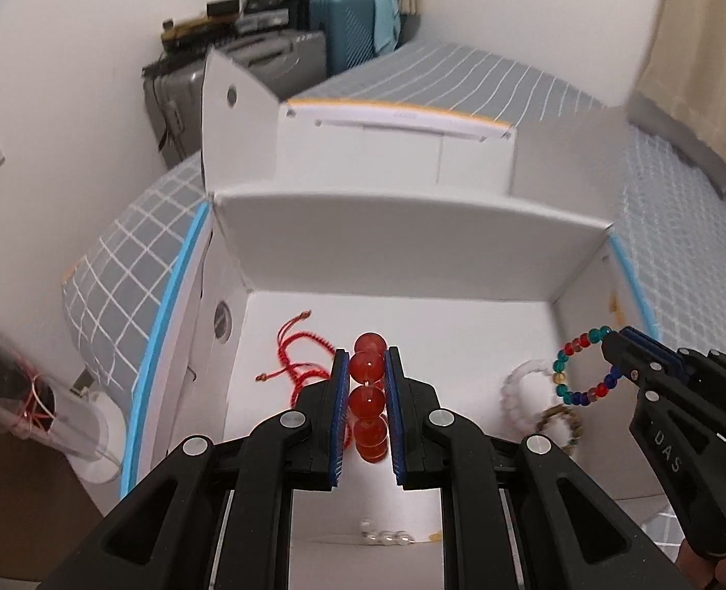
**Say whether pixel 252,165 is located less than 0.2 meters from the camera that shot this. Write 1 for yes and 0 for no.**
0

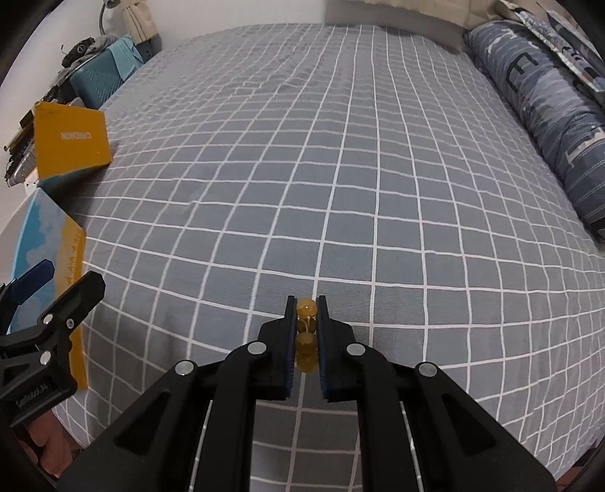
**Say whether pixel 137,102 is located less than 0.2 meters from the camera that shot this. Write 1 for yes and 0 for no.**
0

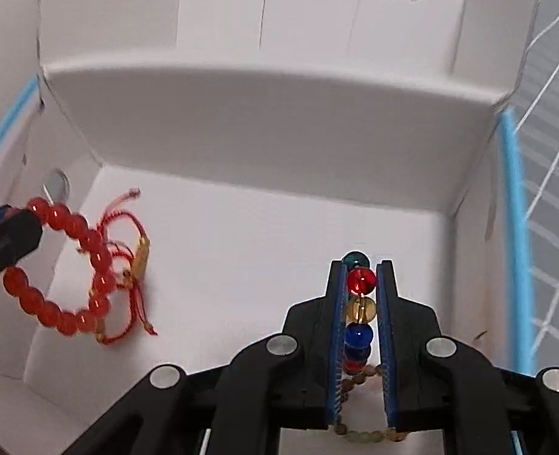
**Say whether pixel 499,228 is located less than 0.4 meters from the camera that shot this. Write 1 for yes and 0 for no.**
1

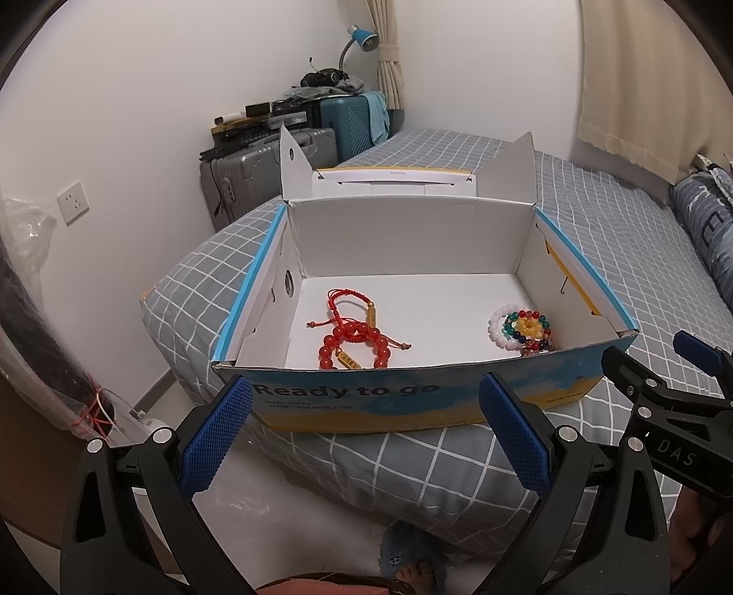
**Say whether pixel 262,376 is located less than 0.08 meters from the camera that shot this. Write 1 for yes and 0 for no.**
0

